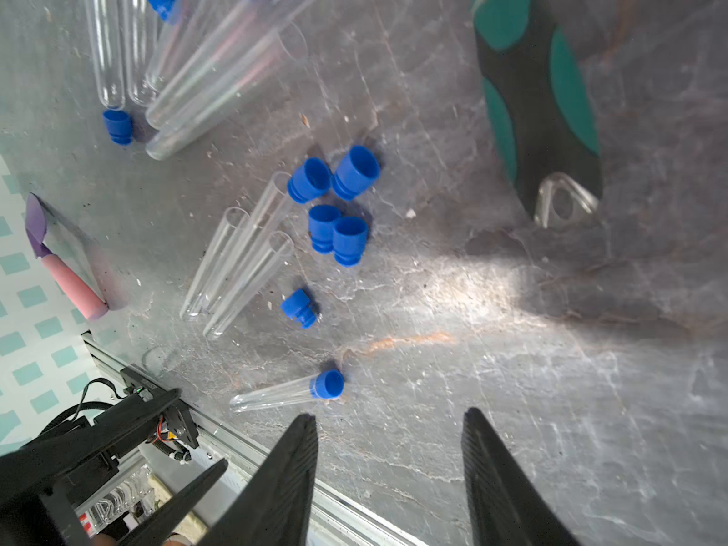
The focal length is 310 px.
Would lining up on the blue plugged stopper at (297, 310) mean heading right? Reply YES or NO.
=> NO
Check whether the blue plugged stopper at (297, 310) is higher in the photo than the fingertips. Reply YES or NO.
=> YES.
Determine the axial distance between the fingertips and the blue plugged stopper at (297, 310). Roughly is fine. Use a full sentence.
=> Looking down the gripper's axis, the fingertips are behind the blue plugged stopper at (297, 310) by 9 cm.
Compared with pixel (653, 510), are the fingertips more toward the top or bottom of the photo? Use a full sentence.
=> The fingertips are closer to the top edge than pixel (653, 510).
